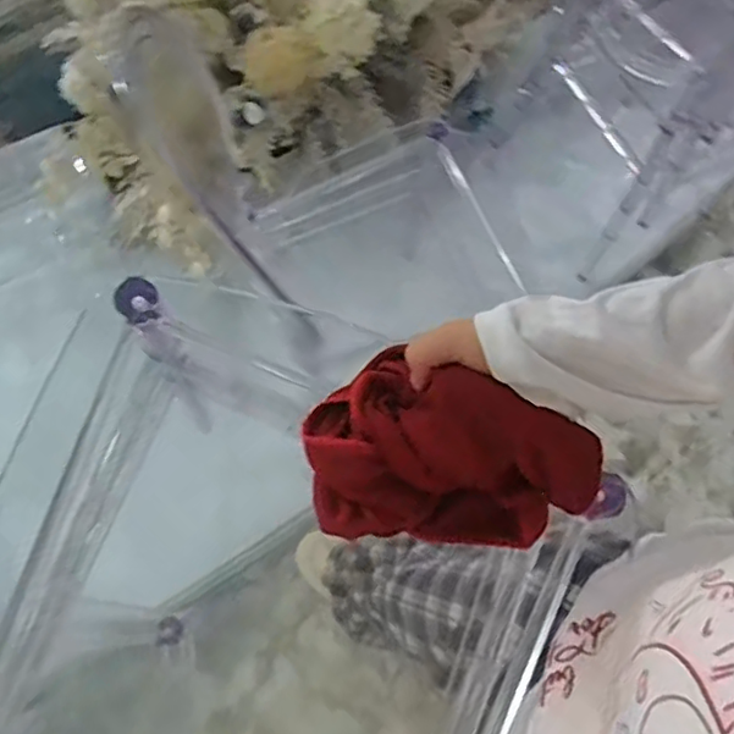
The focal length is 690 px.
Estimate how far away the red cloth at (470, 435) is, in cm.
39.8
